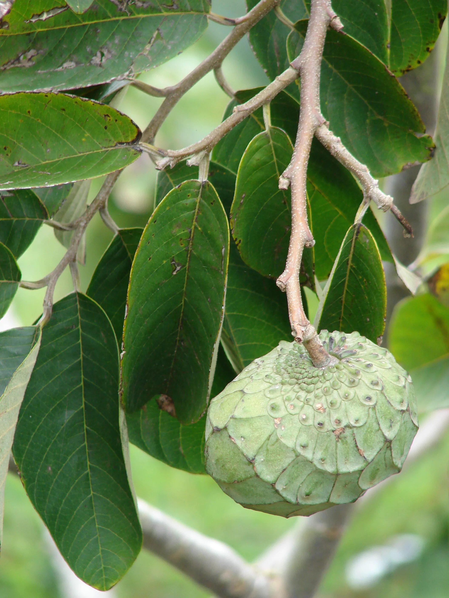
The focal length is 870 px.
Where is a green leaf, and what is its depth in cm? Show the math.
Location: (78, 444)
Opposite edges: (63, 298), (94, 585)
Size in pixels = √((94 - 63)² + (585 - 298)²) = 289 px
Actual size ≈ 14.2 cm
Depth = focal length · actual size / size in pixels = 870 · 14.2 / 289 = 42.7 cm
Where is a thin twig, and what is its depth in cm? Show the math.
Location: (224, 125)
Opposite edges: (156, 165), (297, 76)
Size in pixels = √((297 - 156)² + (165 - 76)²) = 167 px
Actual size ≈ 7.6 cm
Depth = focal length · actual size / size in pixels = 870 · 7.6 / 167 = 39.6 cm
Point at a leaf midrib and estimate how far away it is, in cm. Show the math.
Location: (85, 443)
Opposite edges: (76, 295), (105, 585)
Size in pixels = √((105 - 76)² + (585 - 295)²) = 291 px
Actual size ≈ 14.2 cm
Depth = focal length · actual size / size in pixels = 870 · 14.2 / 291 = 42.5 cm
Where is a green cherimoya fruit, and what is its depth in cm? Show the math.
Location: (310, 427)
Opposite edges: (206, 469), (411, 386)
Size in pixels = √((411 - 206)² + (469 - 386)²) = 221 px
Actual size ≈ 9.0 cm
Depth = focal length · actual size / size in pixels = 870 · 9.0 / 221 = 35.4 cm
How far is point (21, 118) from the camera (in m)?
0.390
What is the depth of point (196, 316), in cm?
40.8
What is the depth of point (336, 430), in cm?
34.6
